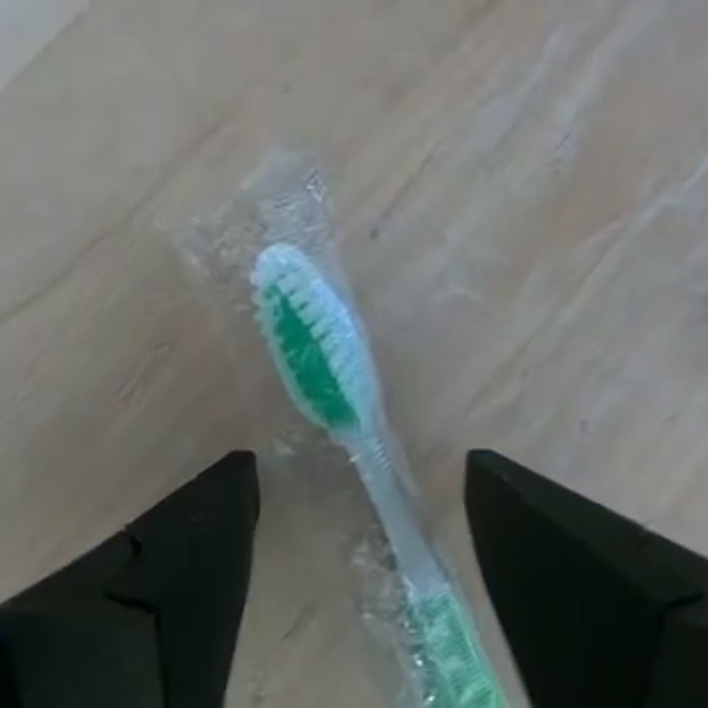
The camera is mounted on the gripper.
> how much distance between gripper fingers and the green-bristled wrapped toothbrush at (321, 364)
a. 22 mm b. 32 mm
b
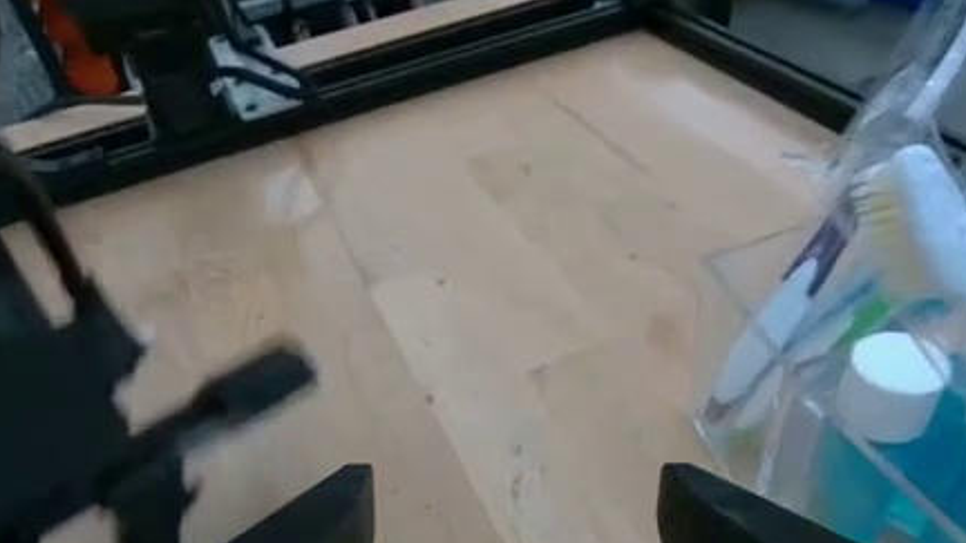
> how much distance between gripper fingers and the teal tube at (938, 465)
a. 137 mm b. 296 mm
a
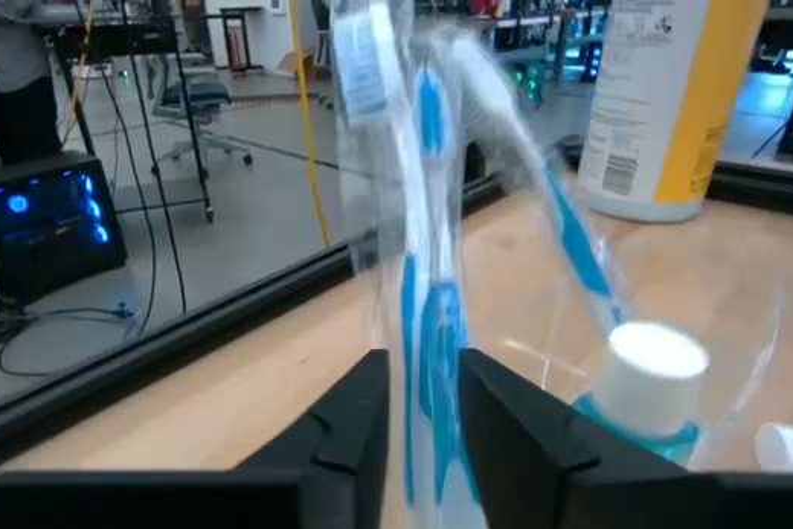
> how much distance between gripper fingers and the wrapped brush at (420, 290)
21 mm
